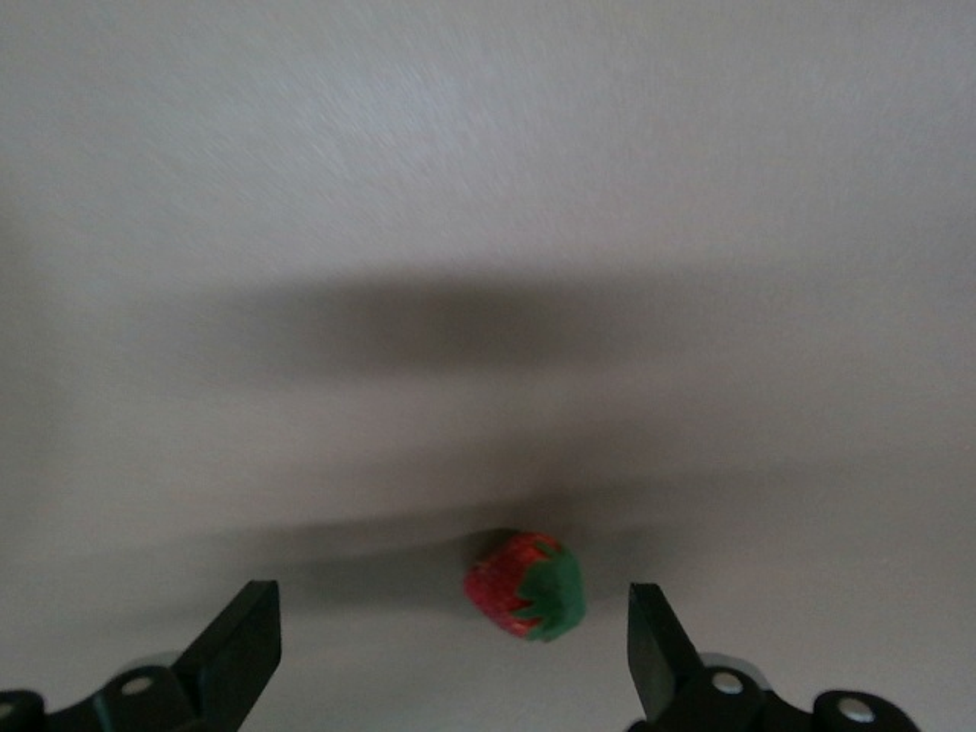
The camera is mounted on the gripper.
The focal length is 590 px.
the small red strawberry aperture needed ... 3.1 centimeters.
